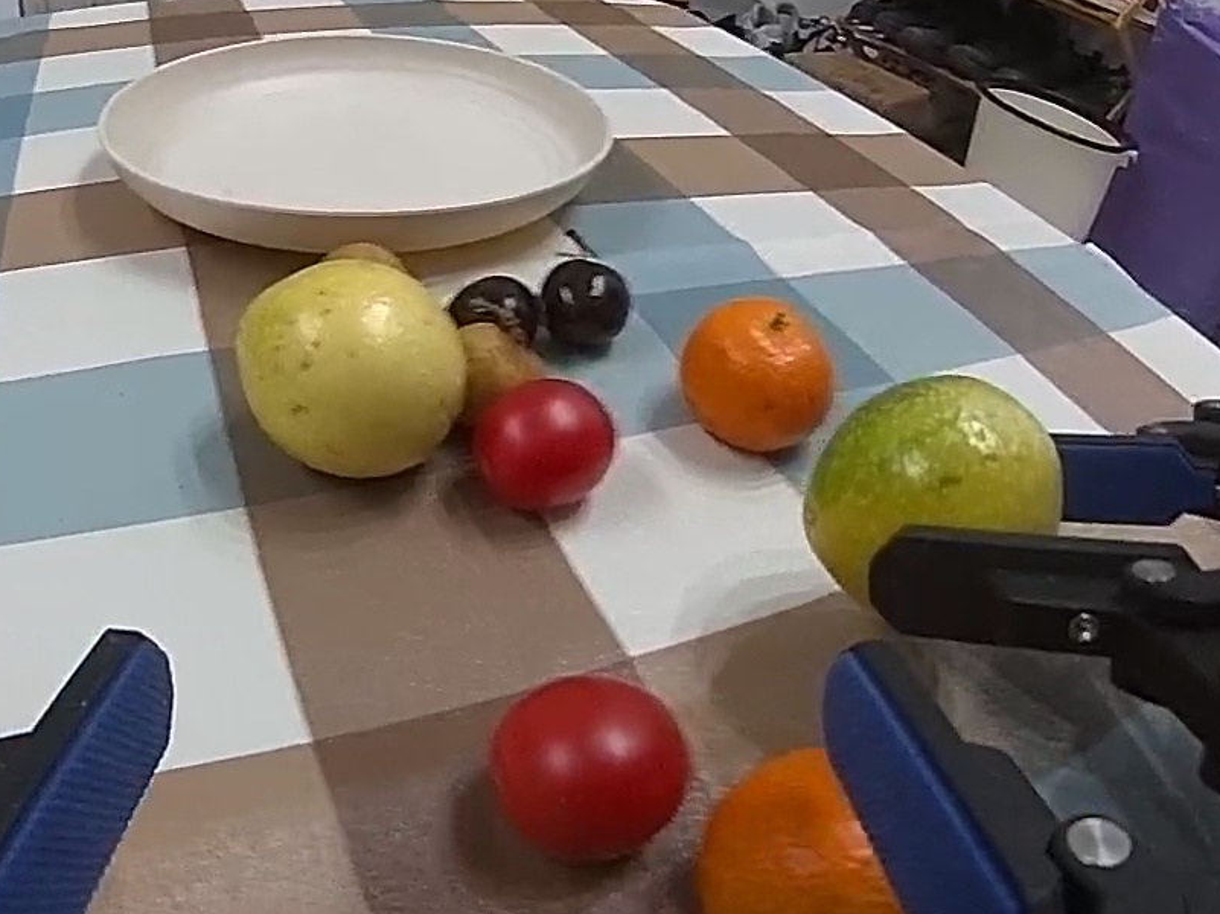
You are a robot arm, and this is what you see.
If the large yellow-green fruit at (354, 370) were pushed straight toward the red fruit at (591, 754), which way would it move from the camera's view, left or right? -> Right
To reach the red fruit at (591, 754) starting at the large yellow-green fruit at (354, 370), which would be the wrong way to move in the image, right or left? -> Left
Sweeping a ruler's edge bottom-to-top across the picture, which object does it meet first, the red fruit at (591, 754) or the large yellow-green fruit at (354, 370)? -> The red fruit
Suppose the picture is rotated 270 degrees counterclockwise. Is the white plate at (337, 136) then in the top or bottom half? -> Top
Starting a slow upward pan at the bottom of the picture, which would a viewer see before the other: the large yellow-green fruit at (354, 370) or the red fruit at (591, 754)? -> The red fruit
